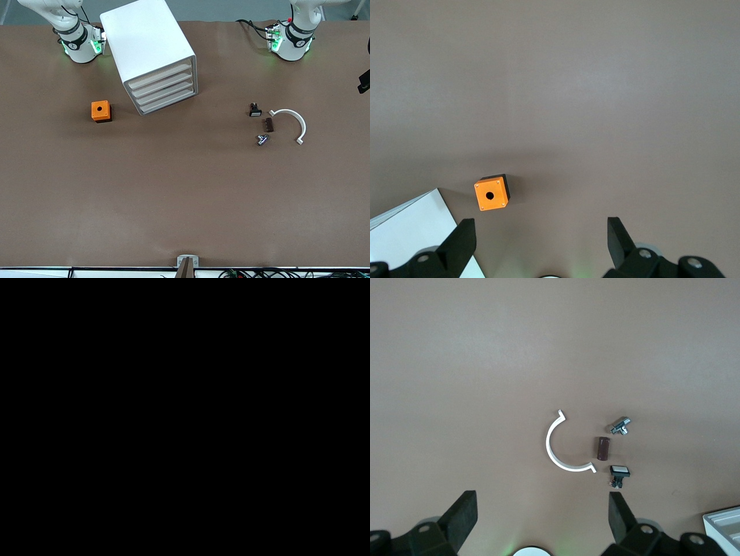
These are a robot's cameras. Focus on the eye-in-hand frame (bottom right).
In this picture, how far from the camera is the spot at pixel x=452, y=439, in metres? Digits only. 0.645
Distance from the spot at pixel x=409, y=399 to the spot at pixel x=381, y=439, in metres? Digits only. 0.154
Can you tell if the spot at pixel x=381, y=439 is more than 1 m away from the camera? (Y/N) N
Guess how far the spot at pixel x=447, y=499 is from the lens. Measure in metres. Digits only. 0.683
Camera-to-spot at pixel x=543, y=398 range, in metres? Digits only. 0.612
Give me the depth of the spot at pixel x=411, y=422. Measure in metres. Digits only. 0.640
